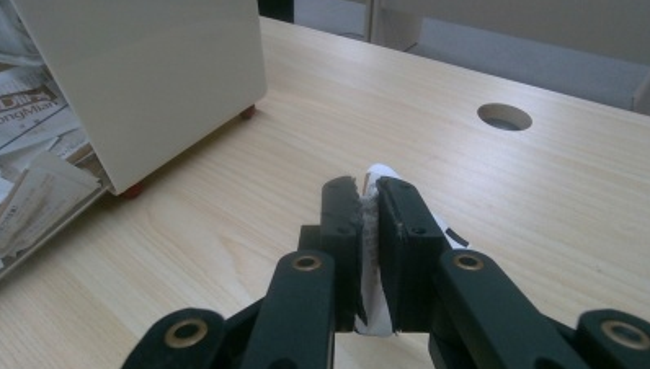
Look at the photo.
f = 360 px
Query: Using depth, how far is point [526, 200] from the small white packet at [373, 299]? Use a full sentence.
Result: The distance of point [526, 200] from the small white packet at [373, 299] is about 20.7 cm.
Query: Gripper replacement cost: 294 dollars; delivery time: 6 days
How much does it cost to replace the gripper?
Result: Replacing the gripper costs 294 dollars.
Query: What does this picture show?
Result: It shows a black gripper closed around a slim white item above a pale wooden table, next to an open-sided container full of printed papers or packets.
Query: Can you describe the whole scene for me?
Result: A dark robotic gripper reaches over a light wood-grain tabletop, with a thin white item between its jaws. On the left stands a pale box-like container with an open side, holding what look like printed papers or packets. A round hole is cut into the tabletop on the right, and a grey floor shows beyond the far edge.
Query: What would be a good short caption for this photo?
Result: Gripper holding a white item over a table
Query: Guess how far the small white packet at [373, 299] is from the lens. Use a full sentence.
Result: Measured from the camera, the small white packet at [373, 299] is 9.3 cm away.
